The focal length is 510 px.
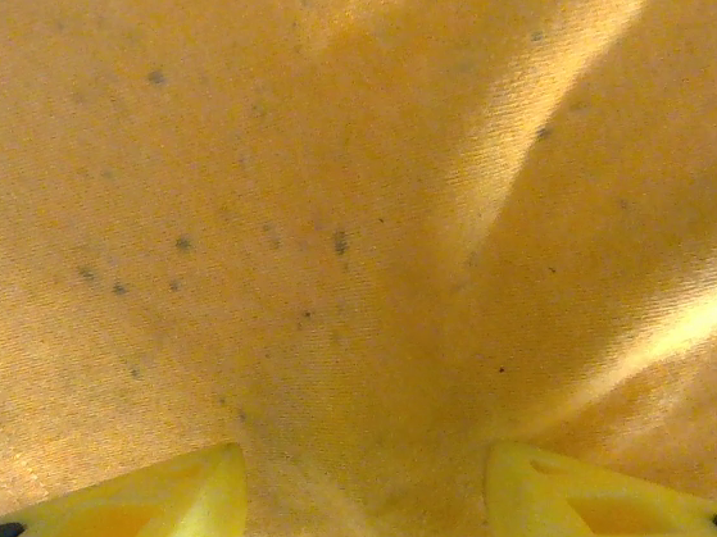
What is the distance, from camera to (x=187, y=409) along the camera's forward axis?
3.97 inches

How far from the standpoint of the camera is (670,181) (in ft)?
0.259

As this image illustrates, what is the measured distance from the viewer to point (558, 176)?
8.1 centimetres

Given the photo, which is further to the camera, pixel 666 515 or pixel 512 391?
pixel 512 391

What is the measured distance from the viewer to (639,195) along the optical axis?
8.0 centimetres

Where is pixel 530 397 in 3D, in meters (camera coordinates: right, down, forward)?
(0.031, 0.024, 0.091)

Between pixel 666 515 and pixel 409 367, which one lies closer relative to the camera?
pixel 666 515

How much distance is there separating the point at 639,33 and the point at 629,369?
5.4cm

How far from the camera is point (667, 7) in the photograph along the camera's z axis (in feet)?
0.240

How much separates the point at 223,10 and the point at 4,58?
0.040m

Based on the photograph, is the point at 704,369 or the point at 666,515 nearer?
the point at 666,515

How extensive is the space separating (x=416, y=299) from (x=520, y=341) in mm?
20

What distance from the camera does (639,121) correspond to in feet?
0.254

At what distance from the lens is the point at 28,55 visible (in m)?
0.086

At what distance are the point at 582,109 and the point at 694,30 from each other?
18mm

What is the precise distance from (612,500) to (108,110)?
101 mm

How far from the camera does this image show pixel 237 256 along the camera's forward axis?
0.091 metres

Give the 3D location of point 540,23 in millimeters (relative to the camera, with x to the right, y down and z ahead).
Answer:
(27, -36, 75)

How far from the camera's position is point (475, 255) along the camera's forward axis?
0.282 feet

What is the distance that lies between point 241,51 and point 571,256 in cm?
6.3

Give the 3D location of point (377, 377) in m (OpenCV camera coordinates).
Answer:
(0.004, 0.020, 0.093)
